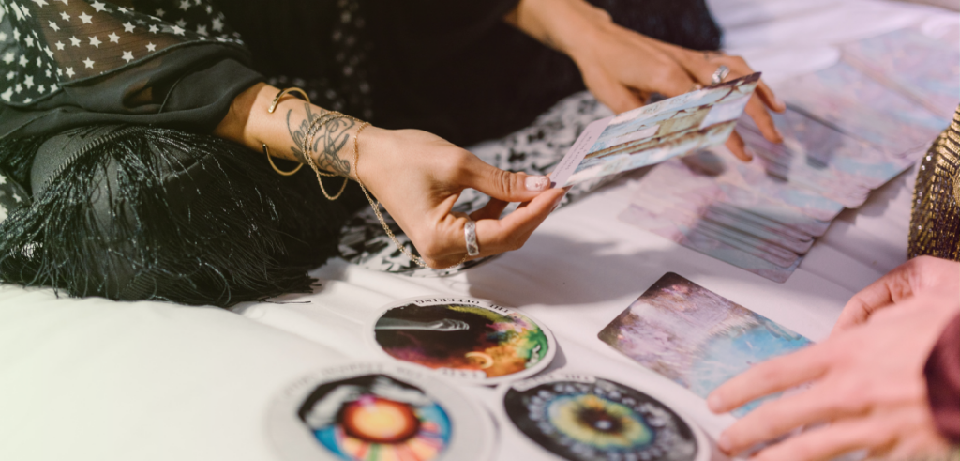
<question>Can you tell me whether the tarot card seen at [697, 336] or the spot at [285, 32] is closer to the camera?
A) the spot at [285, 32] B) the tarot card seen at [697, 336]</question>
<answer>B</answer>
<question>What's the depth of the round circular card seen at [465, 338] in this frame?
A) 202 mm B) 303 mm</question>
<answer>B</answer>
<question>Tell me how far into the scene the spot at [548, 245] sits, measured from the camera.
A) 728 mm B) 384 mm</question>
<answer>B</answer>
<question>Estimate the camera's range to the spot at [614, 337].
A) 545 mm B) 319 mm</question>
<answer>B</answer>
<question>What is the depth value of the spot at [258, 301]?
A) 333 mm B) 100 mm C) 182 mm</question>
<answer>A</answer>
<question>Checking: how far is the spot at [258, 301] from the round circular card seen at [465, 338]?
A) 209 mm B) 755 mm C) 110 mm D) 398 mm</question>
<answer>C</answer>
